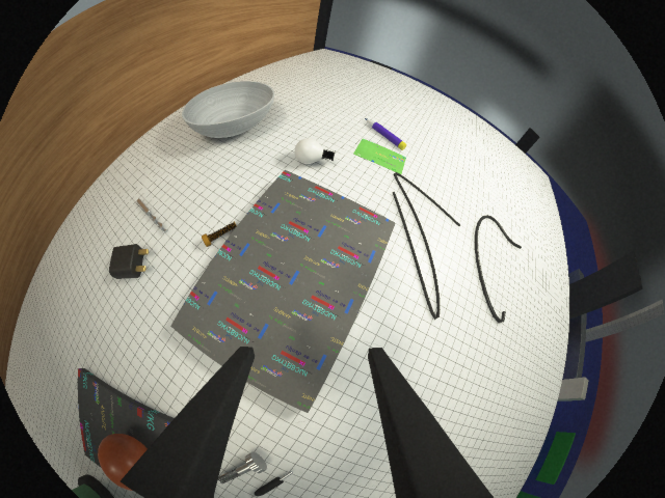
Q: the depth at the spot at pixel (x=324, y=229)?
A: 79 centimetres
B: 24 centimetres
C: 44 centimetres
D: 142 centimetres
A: B
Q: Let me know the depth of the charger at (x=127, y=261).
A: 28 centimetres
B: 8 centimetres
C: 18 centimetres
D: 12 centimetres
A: C
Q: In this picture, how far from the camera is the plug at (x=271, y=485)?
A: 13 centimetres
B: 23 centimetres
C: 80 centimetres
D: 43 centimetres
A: A
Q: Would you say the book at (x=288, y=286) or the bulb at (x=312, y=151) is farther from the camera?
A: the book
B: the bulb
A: B
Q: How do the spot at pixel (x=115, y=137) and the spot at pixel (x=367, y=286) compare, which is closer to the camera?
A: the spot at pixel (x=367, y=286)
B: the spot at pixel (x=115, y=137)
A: A
